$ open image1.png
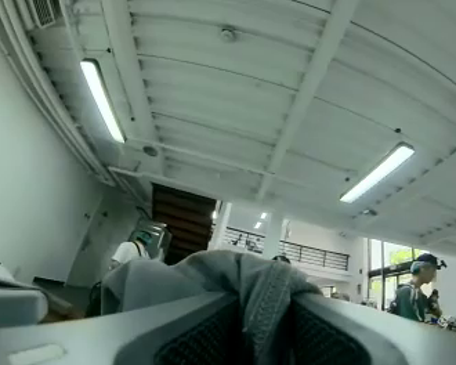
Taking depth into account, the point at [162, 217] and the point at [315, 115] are 341 centimetres apart.
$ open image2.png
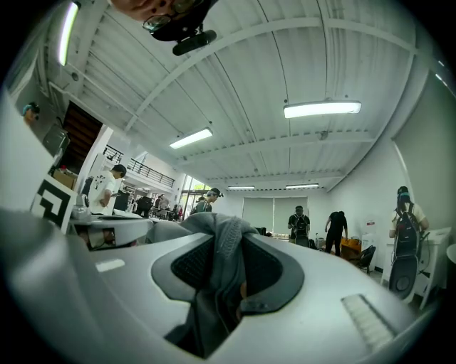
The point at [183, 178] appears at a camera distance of 528 centimetres.
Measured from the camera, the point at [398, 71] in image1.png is 115 centimetres away.
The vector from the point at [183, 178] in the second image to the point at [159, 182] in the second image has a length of 118 centimetres.
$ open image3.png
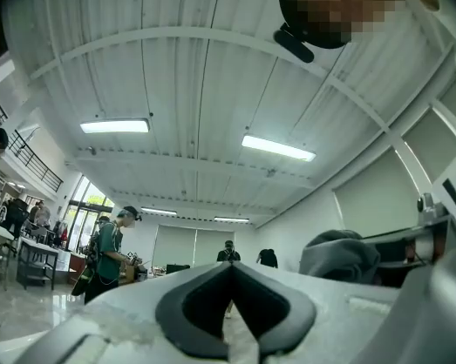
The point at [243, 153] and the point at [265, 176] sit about 64 centimetres from each other.
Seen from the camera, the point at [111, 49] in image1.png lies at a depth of 177 centimetres.
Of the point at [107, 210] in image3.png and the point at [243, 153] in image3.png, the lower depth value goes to the point at [243, 153] in image3.png.
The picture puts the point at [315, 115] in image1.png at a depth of 182 centimetres.
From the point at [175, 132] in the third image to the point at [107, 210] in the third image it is 484 centimetres.
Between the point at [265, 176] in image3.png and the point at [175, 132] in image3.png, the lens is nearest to the point at [175, 132] in image3.png.
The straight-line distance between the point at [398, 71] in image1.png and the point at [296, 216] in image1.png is 256 centimetres.
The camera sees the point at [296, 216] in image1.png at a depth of 325 centimetres.
